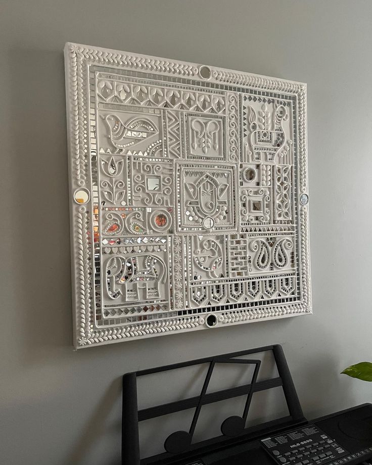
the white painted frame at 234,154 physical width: 2.0 ft
